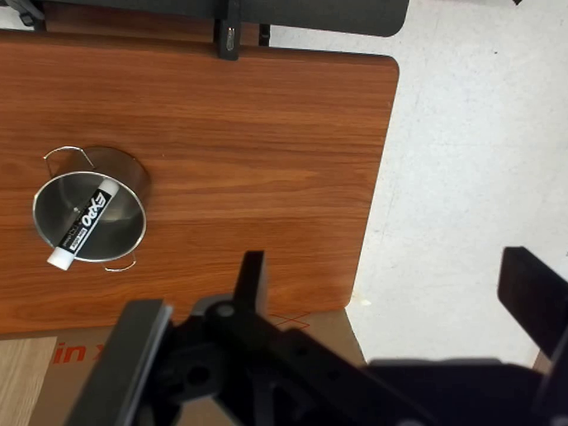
| distance the reddish-brown table at [257, 177] to the grey metal pot at [126, 166] (centimeters) | 13.2 |
| the grey metal pot at [126, 166] observed depth (centimeters) | 41.6 |
| closer to viewer the reddish-brown table at [257, 177] vs the point at [107, 370] | point at [107, 370] |
